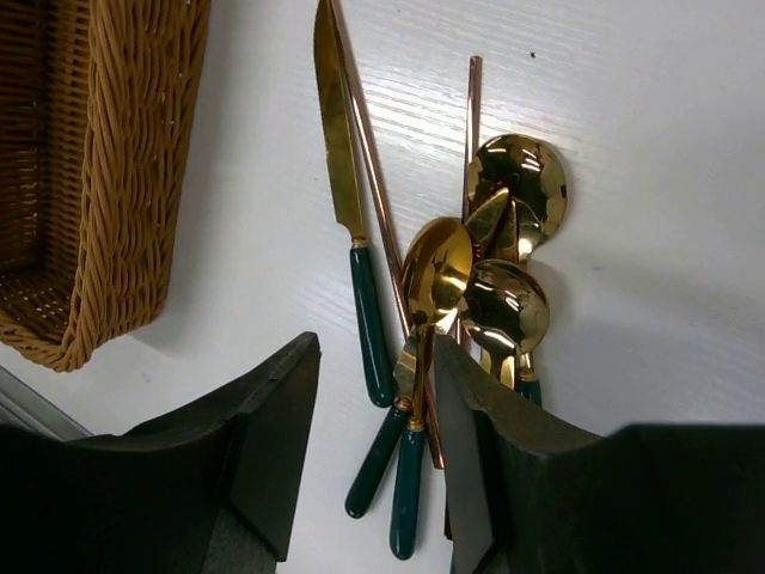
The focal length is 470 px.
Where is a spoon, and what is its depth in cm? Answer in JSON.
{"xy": [503, 305], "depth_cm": 17.9}
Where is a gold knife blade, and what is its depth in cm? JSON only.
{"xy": [328, 56], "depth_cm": 21.4}
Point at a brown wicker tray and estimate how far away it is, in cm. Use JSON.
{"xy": [99, 74], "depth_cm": 19.5}
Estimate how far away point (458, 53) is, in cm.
19.1
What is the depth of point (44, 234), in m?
0.324
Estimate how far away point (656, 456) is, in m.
0.032
